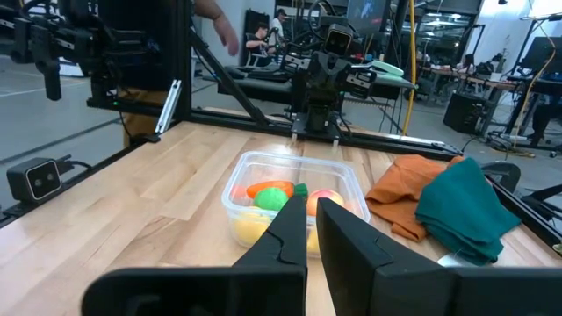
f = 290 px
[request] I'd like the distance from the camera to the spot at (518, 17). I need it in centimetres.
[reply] 371.7 cm
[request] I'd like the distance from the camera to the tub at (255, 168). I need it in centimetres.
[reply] 44.5 cm
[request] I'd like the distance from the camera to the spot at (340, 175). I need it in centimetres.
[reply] 43.1 cm
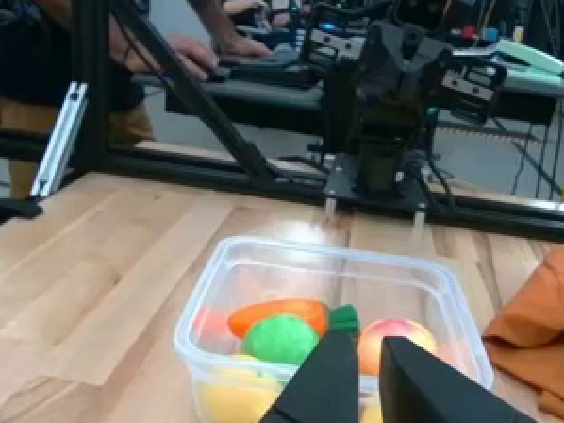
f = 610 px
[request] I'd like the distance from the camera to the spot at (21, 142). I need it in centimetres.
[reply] 79.7 cm
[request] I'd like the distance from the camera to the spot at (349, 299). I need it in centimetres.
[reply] 44.4 cm
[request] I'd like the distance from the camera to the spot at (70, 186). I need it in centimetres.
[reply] 71.8 cm
